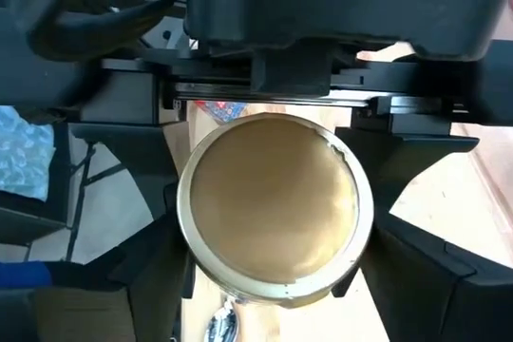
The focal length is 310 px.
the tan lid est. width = 50 mm
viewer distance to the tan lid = 92 mm
